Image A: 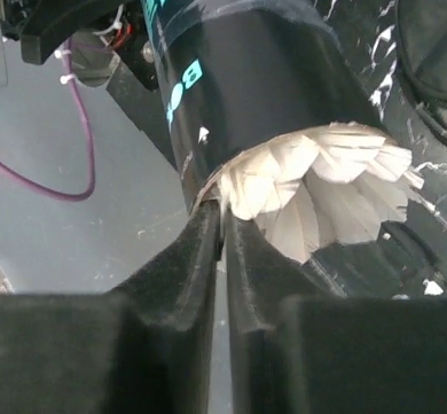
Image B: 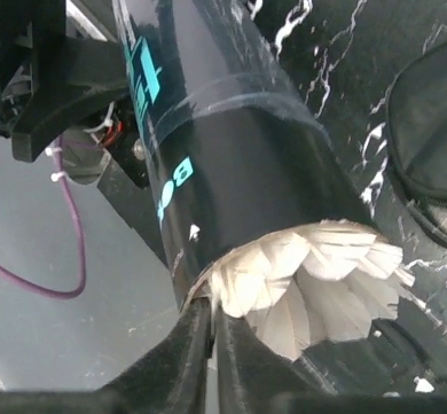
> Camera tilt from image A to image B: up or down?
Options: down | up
up
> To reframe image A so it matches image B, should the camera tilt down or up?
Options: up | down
up
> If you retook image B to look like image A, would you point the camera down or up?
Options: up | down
down
